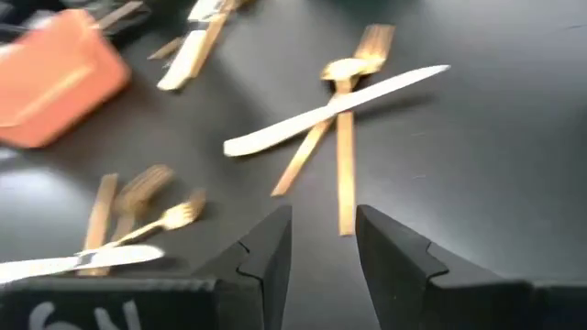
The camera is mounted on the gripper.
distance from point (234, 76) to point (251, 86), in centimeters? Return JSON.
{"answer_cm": 3.7}
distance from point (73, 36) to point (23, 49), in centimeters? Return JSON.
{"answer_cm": 7.1}
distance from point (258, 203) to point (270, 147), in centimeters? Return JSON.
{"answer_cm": 6.3}
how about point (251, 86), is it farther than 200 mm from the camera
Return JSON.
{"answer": true}
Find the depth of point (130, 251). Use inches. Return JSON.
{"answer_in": 11.5}
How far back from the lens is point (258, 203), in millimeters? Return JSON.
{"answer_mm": 282}
